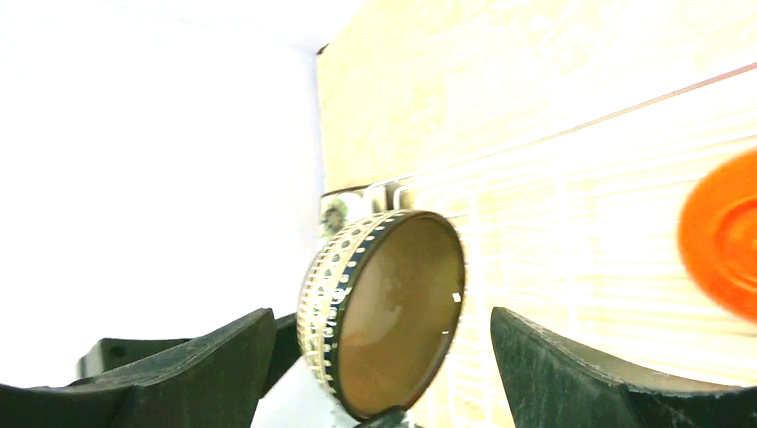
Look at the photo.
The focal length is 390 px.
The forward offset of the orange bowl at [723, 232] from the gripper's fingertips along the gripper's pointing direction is 5.7 cm.
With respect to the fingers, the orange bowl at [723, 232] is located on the right.
